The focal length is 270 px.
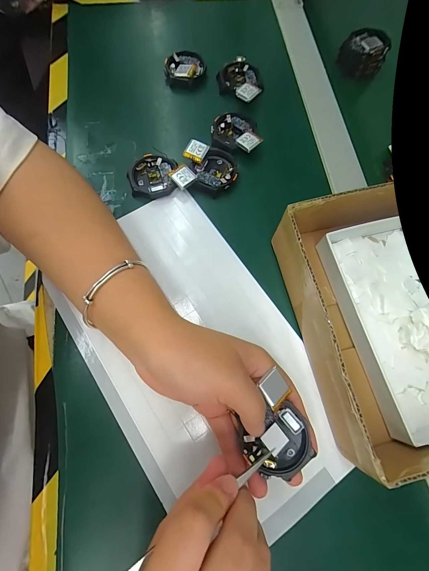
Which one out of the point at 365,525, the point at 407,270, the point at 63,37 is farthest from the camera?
the point at 63,37

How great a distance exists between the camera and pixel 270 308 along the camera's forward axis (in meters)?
0.253

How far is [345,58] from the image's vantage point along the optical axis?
0.345 meters

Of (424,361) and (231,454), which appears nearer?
(231,454)

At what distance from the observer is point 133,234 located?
0.888 ft

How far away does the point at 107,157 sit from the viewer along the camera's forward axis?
290 mm

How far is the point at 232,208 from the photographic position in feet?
0.956

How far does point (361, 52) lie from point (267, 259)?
0.968 feet

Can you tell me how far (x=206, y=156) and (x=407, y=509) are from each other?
1.184 feet

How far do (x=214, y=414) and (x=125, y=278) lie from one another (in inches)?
4.92

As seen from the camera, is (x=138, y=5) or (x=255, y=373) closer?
(x=255, y=373)

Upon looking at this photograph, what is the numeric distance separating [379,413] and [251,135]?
0.951ft

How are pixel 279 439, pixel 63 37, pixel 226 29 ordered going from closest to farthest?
1. pixel 279 439
2. pixel 63 37
3. pixel 226 29

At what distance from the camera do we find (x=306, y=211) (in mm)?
224

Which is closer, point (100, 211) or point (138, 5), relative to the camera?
point (100, 211)

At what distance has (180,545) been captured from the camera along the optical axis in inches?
4.98

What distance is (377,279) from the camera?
247 millimetres

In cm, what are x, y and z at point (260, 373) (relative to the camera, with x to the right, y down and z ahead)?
(3.3, 6.3, 19.2)

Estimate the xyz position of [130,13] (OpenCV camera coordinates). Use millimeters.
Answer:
(-118, -382, 377)

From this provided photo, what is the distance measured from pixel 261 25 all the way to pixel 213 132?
0.937 feet

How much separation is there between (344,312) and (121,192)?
250 millimetres

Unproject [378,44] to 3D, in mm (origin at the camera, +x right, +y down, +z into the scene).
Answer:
(201, -295, 328)

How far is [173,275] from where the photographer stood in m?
0.267
